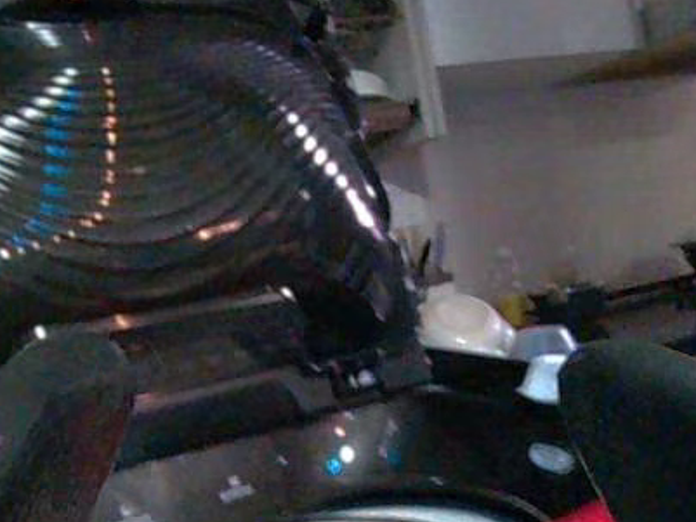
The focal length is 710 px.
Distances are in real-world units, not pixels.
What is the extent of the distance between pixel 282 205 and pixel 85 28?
0.20 meters

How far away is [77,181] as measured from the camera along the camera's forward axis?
18.79 inches

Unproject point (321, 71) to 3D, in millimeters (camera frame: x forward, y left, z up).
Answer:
(643, 24, 169)

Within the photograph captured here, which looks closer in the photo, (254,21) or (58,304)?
(58,304)

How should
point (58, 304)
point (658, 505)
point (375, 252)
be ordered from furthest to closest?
1. point (375, 252)
2. point (58, 304)
3. point (658, 505)

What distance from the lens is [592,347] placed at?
0.10 m

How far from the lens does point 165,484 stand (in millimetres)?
483

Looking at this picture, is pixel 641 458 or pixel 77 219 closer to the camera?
pixel 641 458

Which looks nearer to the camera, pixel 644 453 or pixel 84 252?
pixel 644 453

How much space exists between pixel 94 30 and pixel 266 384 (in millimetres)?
294

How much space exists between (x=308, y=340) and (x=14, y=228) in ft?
0.75

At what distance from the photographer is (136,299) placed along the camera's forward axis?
1.592ft

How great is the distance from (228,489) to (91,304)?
0.540ft

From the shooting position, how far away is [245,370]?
0.52 m

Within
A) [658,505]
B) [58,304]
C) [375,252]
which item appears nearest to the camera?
[658,505]

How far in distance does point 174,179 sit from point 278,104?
120mm

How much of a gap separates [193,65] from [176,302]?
0.19m

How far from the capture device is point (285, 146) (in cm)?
56.1

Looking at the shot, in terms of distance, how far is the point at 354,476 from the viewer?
530 millimetres

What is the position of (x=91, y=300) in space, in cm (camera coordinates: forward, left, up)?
(47.2, 17.6, -2.7)

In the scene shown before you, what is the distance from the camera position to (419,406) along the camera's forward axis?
56.4 centimetres

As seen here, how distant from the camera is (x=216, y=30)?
58.2 cm

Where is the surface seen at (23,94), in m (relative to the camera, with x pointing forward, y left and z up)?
(0.479, 0.225, 0.116)
